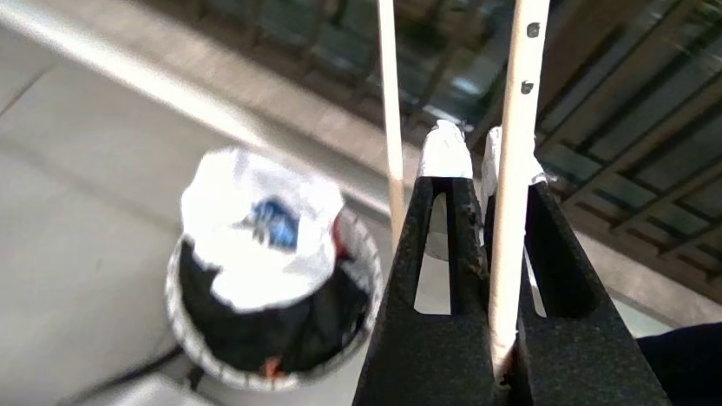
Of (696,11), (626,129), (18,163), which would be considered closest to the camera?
(696,11)

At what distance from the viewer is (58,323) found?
4.036ft

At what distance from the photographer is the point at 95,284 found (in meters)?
1.264

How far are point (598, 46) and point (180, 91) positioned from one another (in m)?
0.922

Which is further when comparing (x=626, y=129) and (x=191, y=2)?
(x=191, y=2)

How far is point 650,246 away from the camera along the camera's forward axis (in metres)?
1.158

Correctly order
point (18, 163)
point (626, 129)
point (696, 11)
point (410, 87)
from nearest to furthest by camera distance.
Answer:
point (696, 11), point (626, 129), point (410, 87), point (18, 163)

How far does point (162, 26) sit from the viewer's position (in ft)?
3.917

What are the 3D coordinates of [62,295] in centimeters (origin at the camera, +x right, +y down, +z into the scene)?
(-60.7, 18.7, 124.8)

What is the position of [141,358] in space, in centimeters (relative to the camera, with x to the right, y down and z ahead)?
(-44.2, 31.6, 123.1)

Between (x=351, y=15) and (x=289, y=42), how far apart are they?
0.658 feet

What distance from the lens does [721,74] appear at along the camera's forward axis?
2.405ft

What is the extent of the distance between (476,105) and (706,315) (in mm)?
700

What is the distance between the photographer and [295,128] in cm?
117.9

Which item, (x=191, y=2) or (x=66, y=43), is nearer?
(x=191, y=2)

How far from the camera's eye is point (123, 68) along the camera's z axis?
1.330 metres

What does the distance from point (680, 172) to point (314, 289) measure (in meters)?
0.686

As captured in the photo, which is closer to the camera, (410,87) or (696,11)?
(696,11)

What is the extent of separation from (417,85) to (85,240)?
30.98 inches

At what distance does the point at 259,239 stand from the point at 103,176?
0.606 m

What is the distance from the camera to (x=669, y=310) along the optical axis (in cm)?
116.9

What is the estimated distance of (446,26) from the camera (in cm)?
92.5

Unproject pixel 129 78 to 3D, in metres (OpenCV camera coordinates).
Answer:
(-0.524, -0.287, 1.338)
